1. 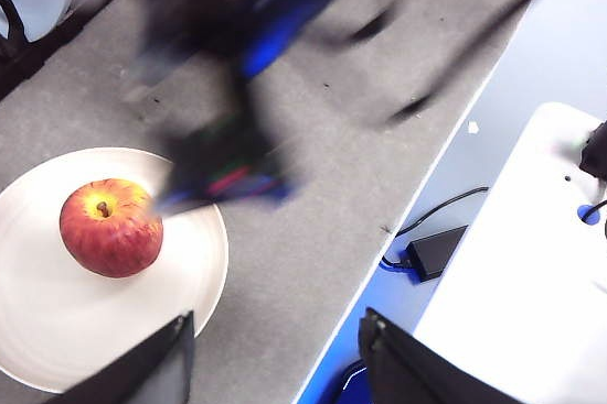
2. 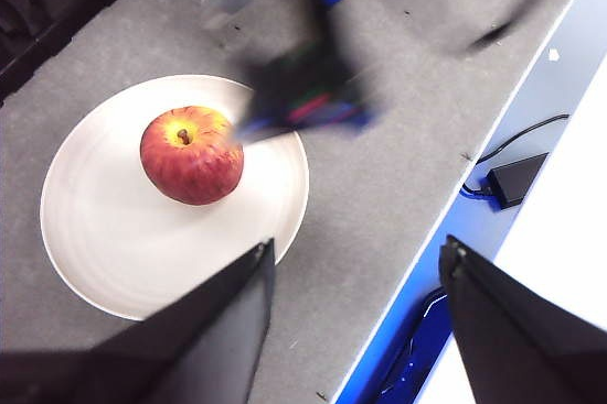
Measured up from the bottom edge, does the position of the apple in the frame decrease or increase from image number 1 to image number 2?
increase

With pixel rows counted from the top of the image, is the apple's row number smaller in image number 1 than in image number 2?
no

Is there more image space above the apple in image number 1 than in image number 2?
yes

